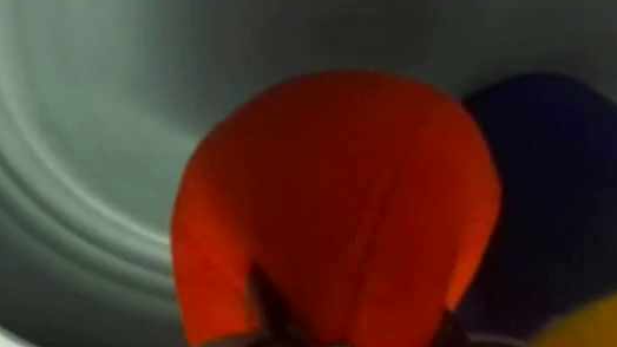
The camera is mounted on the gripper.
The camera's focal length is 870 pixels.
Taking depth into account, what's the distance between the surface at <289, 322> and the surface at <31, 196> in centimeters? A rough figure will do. 10 cm
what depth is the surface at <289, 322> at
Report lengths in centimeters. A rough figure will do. 15 cm
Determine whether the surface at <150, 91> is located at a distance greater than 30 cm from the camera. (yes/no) No
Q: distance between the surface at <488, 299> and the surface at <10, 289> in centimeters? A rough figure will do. 12 cm
